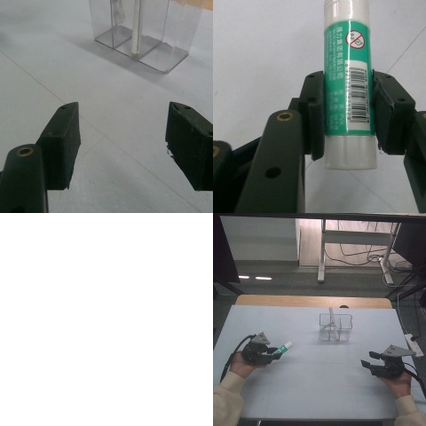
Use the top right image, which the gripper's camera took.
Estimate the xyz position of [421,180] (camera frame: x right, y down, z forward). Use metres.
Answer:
(0.038, 0.028, 0.068)

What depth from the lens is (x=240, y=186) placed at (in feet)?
0.219

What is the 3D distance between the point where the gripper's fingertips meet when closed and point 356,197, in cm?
7.7

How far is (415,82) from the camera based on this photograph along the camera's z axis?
17.2 cm

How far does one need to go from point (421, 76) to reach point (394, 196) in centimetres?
11.0

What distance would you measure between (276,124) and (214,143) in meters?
0.021

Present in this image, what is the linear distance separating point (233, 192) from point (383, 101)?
0.221 ft

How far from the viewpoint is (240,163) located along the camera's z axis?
0.238 ft

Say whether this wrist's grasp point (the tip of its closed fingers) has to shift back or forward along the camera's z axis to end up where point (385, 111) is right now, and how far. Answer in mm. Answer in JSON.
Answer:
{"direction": "back", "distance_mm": 25}

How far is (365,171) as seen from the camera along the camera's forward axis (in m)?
0.144

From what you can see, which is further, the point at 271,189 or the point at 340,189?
the point at 340,189

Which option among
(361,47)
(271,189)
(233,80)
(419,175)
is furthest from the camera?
(233,80)

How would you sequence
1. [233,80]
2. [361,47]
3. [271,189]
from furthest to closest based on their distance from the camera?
[233,80] → [361,47] → [271,189]

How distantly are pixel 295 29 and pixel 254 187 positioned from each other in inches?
6.92

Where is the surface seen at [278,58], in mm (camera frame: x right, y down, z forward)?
(-38, -45, 183)

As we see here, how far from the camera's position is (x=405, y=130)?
0.261ft

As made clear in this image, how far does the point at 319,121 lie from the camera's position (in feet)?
0.266

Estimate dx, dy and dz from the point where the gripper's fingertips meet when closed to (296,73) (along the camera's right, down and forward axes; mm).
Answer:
(-33, -26, 69)

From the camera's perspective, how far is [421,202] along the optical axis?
66mm

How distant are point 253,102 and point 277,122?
98mm

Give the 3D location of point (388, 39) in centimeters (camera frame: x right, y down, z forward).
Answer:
(7.0, -6.8, 19.1)

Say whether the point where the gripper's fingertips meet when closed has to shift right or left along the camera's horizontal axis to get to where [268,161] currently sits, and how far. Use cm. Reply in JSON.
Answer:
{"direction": "left", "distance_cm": 2.8}

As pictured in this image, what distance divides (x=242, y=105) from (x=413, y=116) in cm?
13.5

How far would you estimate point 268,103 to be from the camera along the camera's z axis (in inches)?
6.51

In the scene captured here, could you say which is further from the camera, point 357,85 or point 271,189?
point 357,85

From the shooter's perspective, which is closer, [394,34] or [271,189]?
[271,189]

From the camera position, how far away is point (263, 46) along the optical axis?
188 mm
